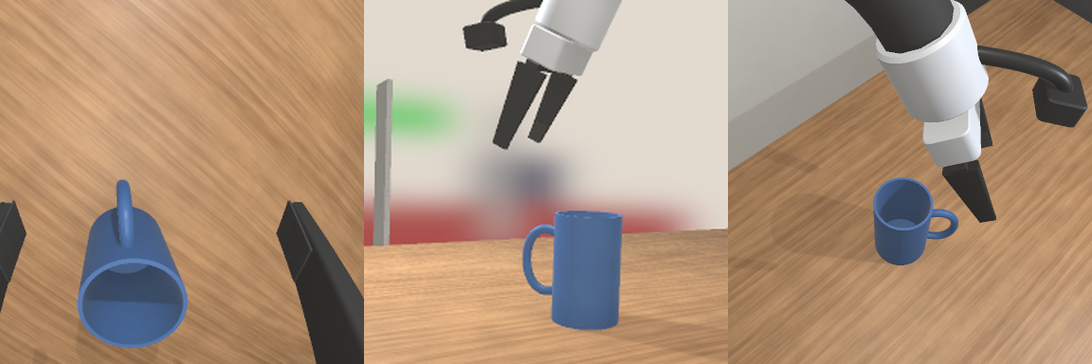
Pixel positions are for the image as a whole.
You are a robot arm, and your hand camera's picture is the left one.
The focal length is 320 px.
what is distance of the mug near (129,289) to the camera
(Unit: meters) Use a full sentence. The mug near (129,289) sits 0.274 meters from the camera.
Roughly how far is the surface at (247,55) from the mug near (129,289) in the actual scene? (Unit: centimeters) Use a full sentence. The vector from the surface at (247,55) to the mug near (129,289) has a length of 24.3 centimeters.
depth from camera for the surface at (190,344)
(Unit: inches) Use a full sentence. From where the picture was taken, the surface at (190,344) is about 13.5 inches away.
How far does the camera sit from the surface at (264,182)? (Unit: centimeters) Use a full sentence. From the lens, the surface at (264,182) is about 31.7 centimeters away.
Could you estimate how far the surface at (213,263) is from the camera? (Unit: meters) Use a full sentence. The surface at (213,263) lies at roughly 0.324 meters from the camera.
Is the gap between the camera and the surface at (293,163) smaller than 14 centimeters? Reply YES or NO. NO
